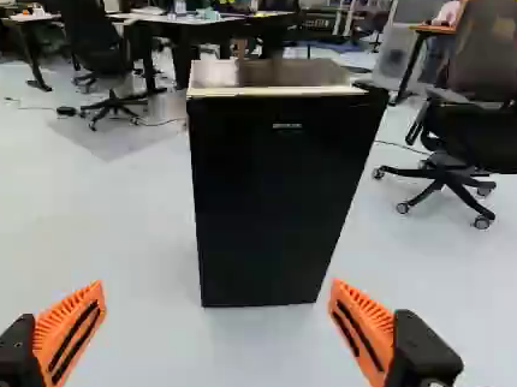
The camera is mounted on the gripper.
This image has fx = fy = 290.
Of the office chair and the fridge, nearest the camera position is the fridge.
The width across the fridge works out to 17.6 inches.
The real-world length of the fridge comes to approximately 33.2 inches.
